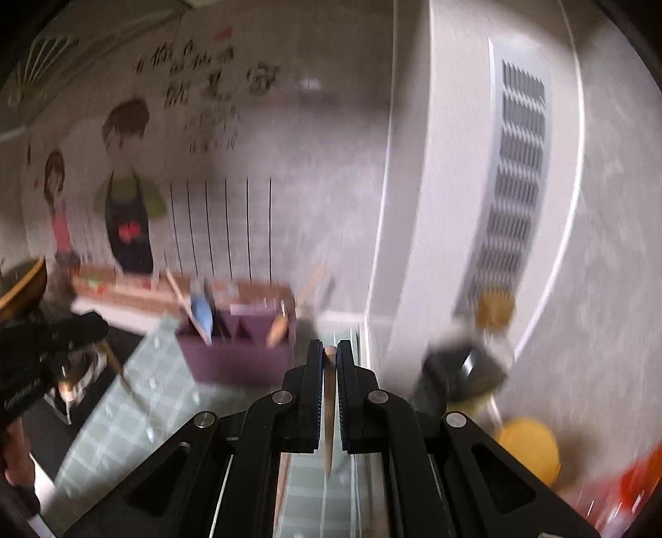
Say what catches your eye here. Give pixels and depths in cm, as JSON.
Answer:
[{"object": "dark sauce bottle", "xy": [459, 368], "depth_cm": 20.0}]

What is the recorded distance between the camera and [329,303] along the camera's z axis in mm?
479

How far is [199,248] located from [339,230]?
0.269 metres

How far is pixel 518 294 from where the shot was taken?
0.227 meters

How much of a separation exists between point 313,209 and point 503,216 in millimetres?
285

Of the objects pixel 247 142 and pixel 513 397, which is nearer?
pixel 513 397

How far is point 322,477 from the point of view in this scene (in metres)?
0.257

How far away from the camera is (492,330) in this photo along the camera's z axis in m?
0.171

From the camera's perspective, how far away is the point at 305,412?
0.075 metres

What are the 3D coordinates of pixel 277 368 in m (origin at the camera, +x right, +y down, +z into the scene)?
(-0.080, 0.132, 0.361)

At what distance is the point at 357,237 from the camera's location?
1.368 feet

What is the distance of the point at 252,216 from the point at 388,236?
8.95 inches

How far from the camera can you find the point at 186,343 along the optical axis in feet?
1.061

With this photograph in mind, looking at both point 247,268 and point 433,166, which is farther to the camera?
point 247,268

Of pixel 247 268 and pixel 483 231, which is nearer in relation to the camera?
pixel 483 231

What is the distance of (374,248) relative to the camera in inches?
16.68

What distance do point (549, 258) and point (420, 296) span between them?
0.531 feet

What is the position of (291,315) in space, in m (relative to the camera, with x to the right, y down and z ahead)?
(-0.062, 0.055, 0.397)
